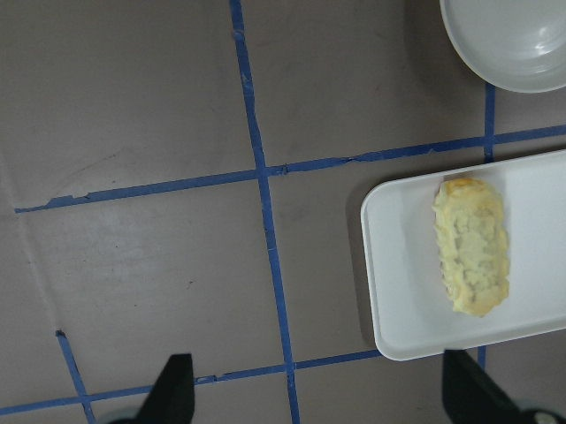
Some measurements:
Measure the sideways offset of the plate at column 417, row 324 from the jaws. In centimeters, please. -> I'd say 14.4 cm right.
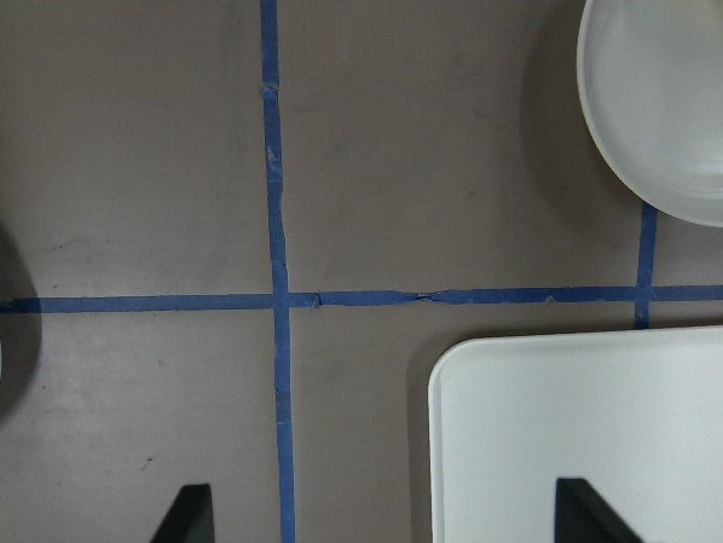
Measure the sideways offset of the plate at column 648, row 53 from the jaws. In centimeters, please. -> I'd say 17.4 cm right.
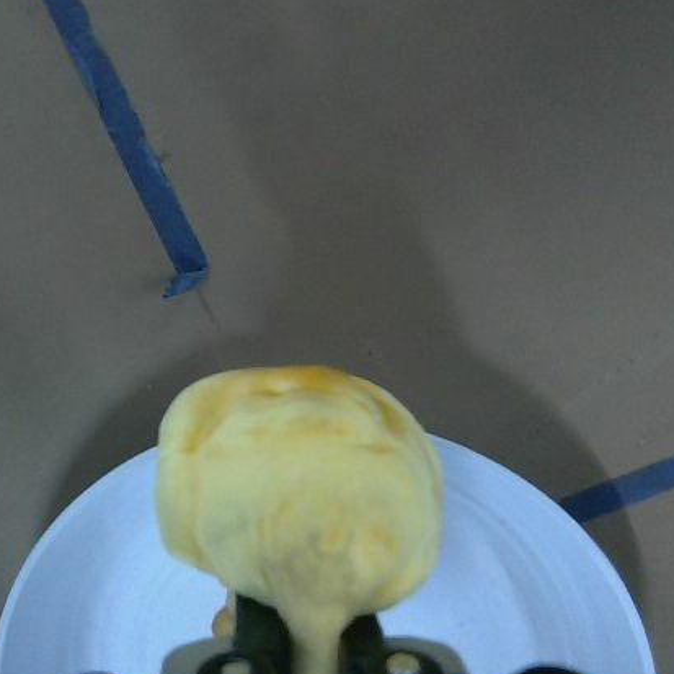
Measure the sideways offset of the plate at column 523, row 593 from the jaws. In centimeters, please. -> I'd say 7.5 cm right.
